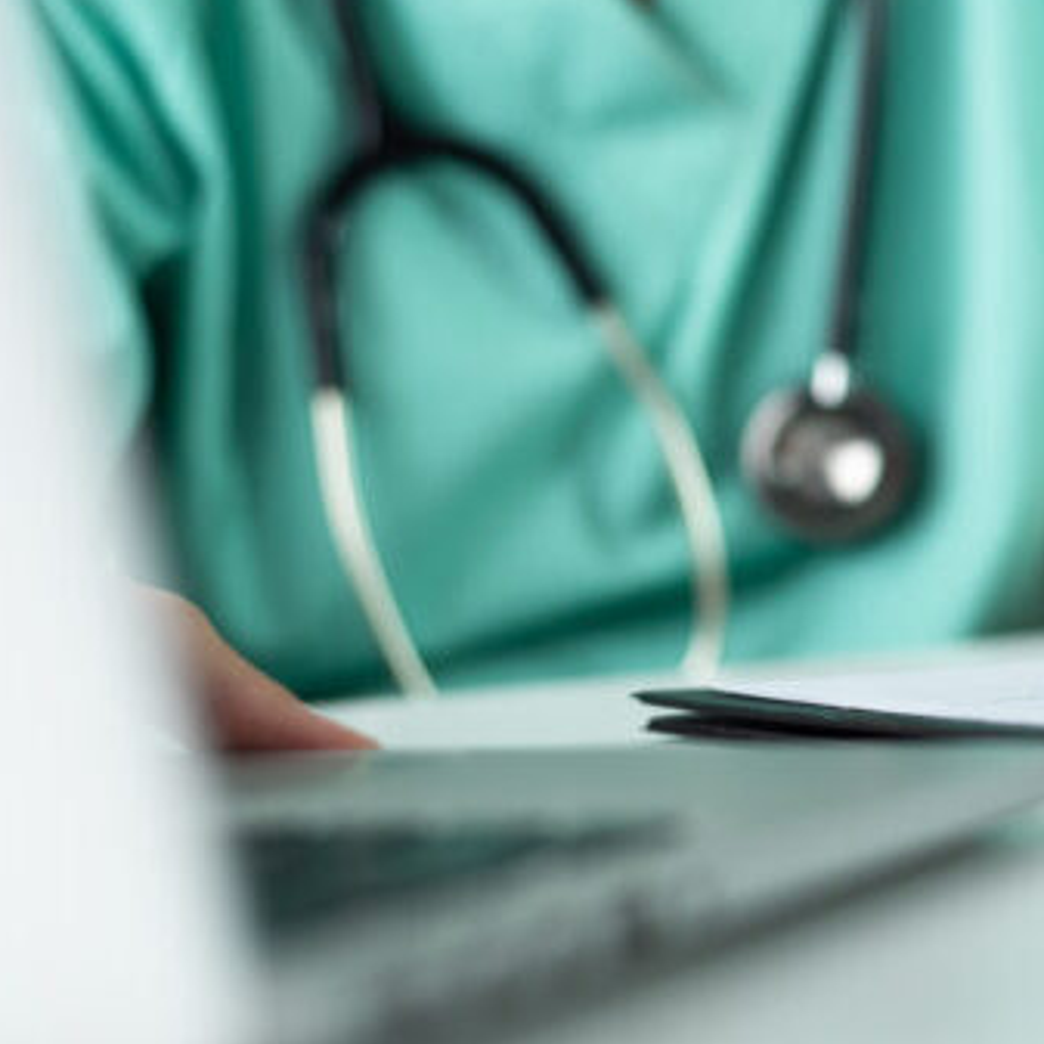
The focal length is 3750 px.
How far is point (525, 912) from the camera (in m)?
0.801
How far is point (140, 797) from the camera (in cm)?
73.0
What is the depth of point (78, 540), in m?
0.726
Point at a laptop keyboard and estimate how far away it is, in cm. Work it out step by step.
Pixel: (401, 862)
Opposite edges: (246, 881), (673, 828)
Apparent size = √((673 − 246)² + (881 − 828)²) = 430 px
Physical size ≈ 9.5 cm
Depth = focal length × physical size ÷ apparent size = 3750 × 9.5 ÷ 430 = 82.8 cm
